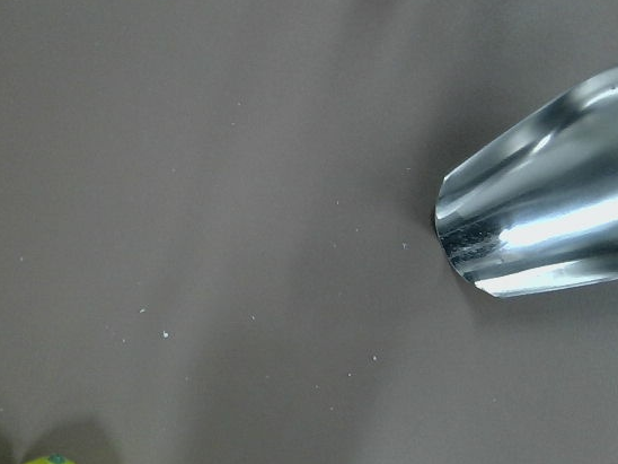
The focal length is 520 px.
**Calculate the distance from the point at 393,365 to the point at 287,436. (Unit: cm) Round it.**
7 cm

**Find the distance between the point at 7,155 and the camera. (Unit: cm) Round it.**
33 cm

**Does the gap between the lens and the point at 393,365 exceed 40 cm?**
no

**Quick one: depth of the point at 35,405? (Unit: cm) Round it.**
31 cm

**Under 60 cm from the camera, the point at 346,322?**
yes

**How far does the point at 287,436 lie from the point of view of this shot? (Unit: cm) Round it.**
29 cm

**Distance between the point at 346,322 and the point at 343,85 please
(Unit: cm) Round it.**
14 cm

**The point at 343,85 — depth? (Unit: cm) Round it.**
30 cm

